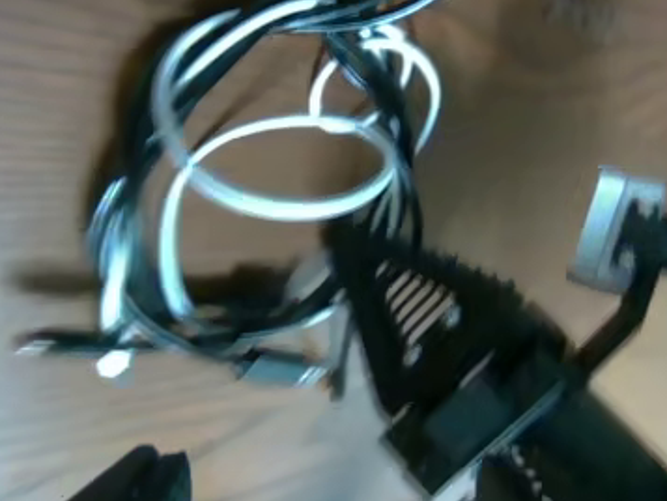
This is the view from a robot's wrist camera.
Question: Find the distance between the spot at (292, 143) and the camera. Measure in cm. Answer in JSON.
Answer: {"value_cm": 22.1}

Question: how far away is the silver plug at (613, 229) from the spot at (432, 53)
Measure in cm. Answer in JSON.
Answer: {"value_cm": 9.9}

Question: From the camera, how far is the silver plug at (613, 229) (cm)? Answer in JSON.
Answer: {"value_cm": 20.4}

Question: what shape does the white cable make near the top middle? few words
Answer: rounded loops

Question: Between the spot at (458, 354) and the spot at (512, 135), which is at greater depth? Answer in JSON.
Answer: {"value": "spot at (512, 135)"}

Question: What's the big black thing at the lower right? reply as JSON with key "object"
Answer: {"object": "robot gripper"}

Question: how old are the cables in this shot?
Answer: Can't tell the cables' age from the photo.

